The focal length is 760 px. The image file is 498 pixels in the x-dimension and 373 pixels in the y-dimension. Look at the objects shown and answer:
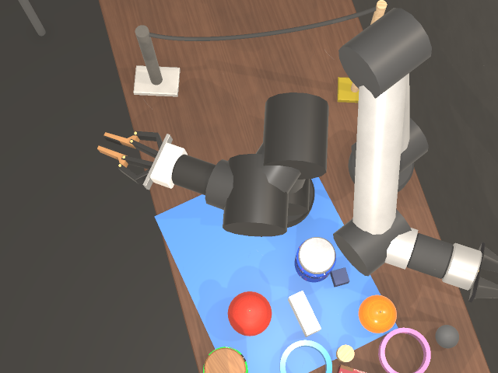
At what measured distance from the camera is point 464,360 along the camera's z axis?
1.415 meters

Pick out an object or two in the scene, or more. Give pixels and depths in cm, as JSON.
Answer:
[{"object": "jar", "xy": [315, 259], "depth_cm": 137.1}, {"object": "cylinder", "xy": [345, 353], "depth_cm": 139.3}]

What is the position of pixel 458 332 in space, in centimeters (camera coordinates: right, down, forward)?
(39.4, 27.6, 142.9)

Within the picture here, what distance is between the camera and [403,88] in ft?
3.846

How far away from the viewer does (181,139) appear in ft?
5.045

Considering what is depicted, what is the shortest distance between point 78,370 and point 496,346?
4.024 feet

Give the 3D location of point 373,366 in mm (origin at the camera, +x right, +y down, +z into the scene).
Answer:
(231, 335, 1413)

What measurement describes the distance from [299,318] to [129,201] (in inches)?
47.41

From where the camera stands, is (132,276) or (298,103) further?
(132,276)

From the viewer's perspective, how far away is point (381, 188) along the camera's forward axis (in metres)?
1.250

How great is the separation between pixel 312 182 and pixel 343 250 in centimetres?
17.5

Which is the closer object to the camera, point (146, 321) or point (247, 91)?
point (247, 91)

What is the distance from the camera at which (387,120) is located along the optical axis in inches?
46.70

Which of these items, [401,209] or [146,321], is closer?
[401,209]

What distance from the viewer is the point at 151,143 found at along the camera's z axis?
1536 mm

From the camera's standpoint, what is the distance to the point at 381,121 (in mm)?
1186

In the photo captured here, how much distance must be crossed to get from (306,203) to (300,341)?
259mm

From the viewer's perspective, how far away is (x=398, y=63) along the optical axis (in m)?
1.125
